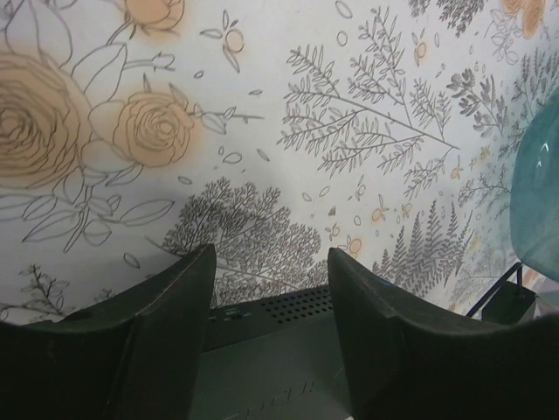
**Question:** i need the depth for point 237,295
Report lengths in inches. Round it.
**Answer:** Roughly 7 in

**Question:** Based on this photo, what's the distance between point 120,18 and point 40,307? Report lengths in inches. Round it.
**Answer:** Roughly 4 in

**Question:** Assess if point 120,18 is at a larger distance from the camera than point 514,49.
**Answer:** No

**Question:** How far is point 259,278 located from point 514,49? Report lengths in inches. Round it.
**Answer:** Roughly 10 in

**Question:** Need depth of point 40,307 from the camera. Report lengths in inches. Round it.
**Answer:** Roughly 5 in

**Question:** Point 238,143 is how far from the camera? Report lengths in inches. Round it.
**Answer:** Roughly 6 in

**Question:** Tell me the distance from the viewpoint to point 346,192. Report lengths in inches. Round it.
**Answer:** Roughly 8 in

